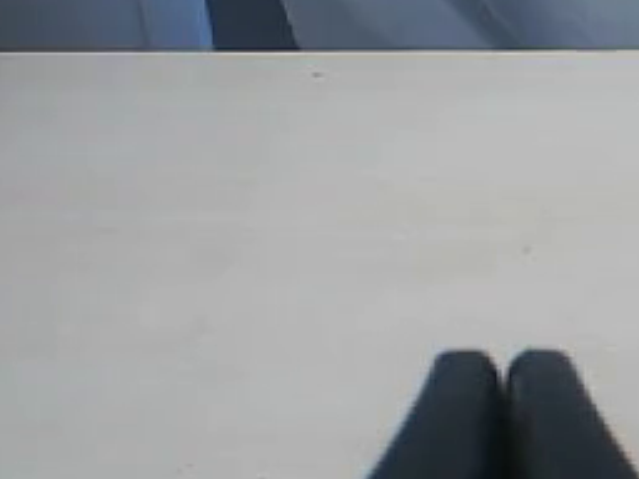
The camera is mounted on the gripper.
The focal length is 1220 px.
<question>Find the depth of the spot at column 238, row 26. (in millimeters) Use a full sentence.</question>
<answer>The camera sees the spot at column 238, row 26 at a depth of 1077 millimeters.</answer>
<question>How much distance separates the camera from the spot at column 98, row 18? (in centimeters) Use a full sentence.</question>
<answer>The spot at column 98, row 18 lies at roughly 113.2 centimeters from the camera.</answer>
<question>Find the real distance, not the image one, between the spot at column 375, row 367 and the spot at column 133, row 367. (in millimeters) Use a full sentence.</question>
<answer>The Euclidean distance from the spot at column 375, row 367 to the spot at column 133, row 367 measures 91 millimeters.</answer>
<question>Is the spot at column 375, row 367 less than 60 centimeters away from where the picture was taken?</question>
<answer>Yes</answer>
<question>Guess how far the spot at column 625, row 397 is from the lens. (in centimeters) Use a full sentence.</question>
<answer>The distance from the camera to the spot at column 625, row 397 is 42.7 centimeters.</answer>
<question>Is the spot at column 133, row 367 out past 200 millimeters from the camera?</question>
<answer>Yes</answer>
